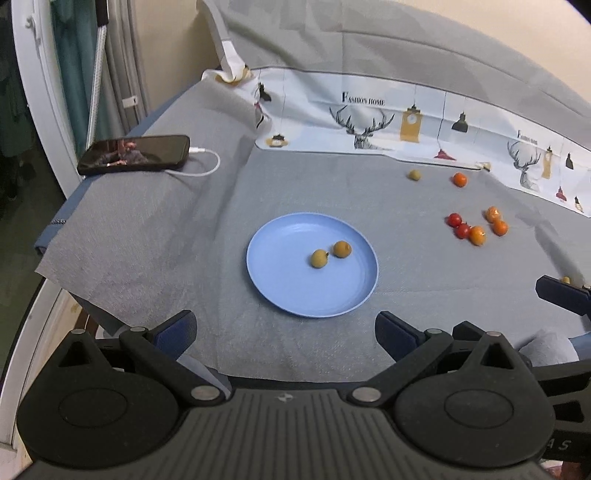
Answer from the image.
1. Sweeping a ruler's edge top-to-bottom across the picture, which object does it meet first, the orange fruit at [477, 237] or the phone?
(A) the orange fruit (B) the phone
B
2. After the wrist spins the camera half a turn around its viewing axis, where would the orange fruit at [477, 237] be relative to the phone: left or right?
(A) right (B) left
B
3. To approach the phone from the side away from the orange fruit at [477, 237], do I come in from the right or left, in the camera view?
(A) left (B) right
A
